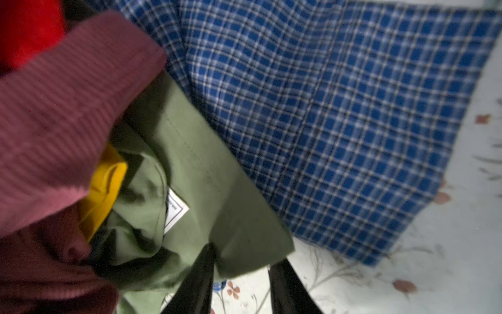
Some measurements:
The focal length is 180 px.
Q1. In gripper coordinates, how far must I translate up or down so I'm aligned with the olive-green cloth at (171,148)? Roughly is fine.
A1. Up: 5 cm

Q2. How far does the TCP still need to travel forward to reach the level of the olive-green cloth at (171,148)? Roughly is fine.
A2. 2 cm

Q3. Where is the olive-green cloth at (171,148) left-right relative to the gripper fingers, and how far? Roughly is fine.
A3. Left: 4 cm

